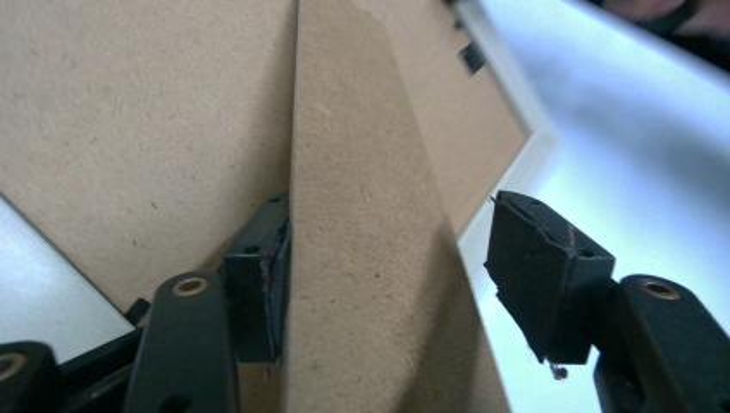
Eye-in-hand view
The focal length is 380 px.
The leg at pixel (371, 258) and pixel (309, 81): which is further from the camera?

Pixel (309, 81)

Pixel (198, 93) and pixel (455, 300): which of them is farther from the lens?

Pixel (198, 93)

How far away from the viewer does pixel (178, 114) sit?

142 millimetres

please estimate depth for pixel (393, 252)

89 millimetres

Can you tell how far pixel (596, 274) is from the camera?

70 millimetres

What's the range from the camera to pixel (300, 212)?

89 millimetres

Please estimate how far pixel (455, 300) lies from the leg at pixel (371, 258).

22 millimetres

